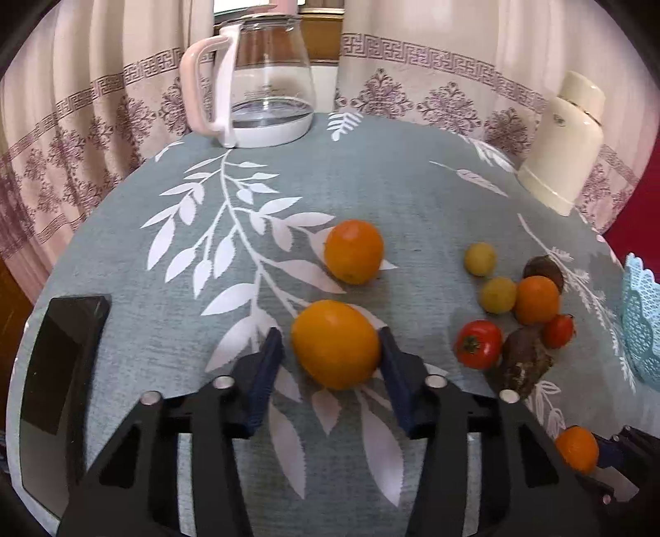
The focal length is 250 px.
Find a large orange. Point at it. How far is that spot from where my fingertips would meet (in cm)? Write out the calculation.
Where the fingertips would meet: at (326, 336), depth ~ 13.1 cm
Large orange: at (335, 343), depth ~ 10.0 cm
Ahead = object depth - fingertip depth = 10.0 - 13.1 = -3.1 cm
Right of the fingertips ~ 0.4 cm
Down from the fingertips ~ -0.5 cm
Total distance = sqrt(ahead**2 + right**2 + down**2) = sqrt((-3.1)**2 + 0.4**2 + (-0.5)**2) = 3.2 cm
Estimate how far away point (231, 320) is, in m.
0.14
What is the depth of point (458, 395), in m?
0.07
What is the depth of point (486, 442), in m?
0.05
